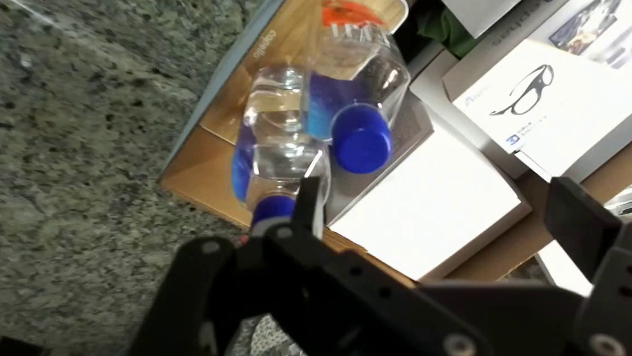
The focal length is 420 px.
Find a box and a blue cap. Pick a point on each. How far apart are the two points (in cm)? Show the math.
Box: pixel (589, 79), depth ≈ 33.7 cm
Blue cap: pixel (360, 129), depth ≈ 19.0 cm
Difference across the image ≈ 19.3 cm
Depth difference = 33.7 − 19.0 = 14.7 cm
Total distance = √(difference across the image² + depth difference²) = √(19.3² + 14.7²) = 24.3 cm
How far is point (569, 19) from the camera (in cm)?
30.9
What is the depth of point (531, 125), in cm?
35.9
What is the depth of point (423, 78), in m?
0.39
